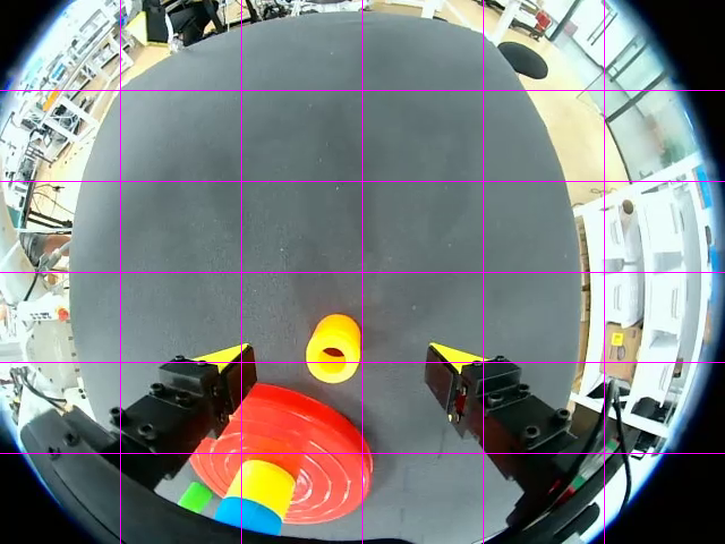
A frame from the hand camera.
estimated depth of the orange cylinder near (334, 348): 12.0cm
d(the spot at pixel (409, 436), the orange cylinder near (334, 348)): 11.8cm
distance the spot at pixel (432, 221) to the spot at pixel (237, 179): 15.8cm
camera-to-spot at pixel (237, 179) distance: 17.3cm
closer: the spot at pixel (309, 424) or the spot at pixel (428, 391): The spot at pixel (309, 424)
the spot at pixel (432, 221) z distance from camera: 17.0cm
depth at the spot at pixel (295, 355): 16.1cm
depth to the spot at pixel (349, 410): 15.7cm
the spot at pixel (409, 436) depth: 15.4cm
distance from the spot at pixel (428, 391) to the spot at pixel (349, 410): 6.2cm
